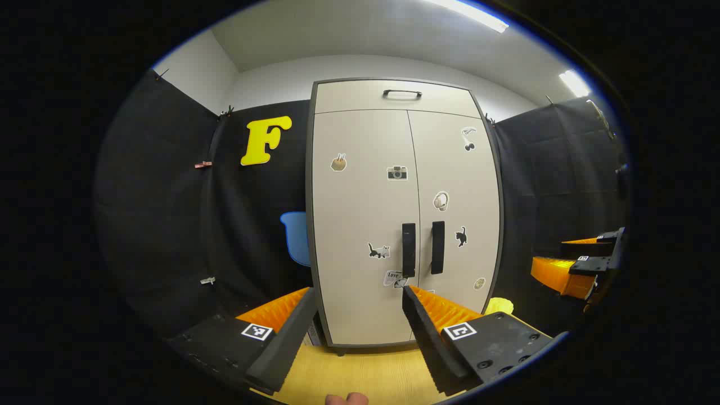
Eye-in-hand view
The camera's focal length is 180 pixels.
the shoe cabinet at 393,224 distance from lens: 42 cm
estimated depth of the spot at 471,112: 42 cm
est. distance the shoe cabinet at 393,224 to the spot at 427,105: 41 cm
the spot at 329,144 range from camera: 43 cm
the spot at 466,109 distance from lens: 42 cm
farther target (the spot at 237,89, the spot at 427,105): The spot at 237,89
